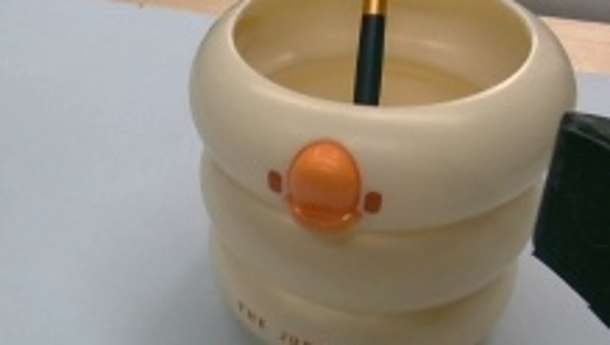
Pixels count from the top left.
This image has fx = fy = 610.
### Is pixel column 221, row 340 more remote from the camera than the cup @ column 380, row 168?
yep

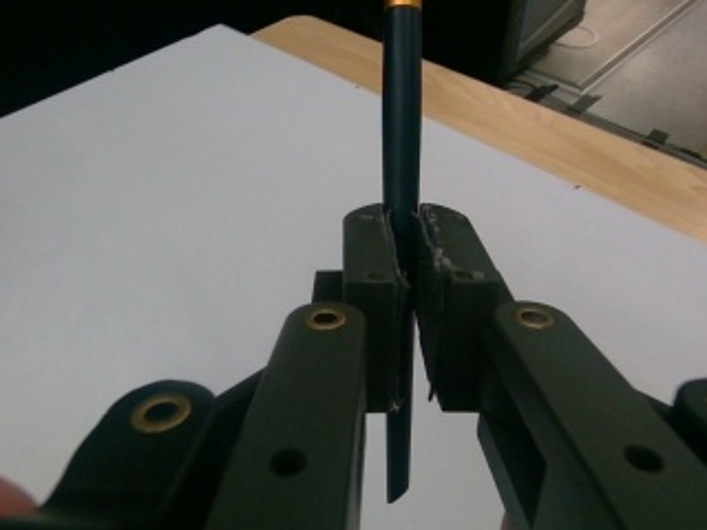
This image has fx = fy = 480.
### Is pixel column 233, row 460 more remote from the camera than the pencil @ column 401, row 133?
nope

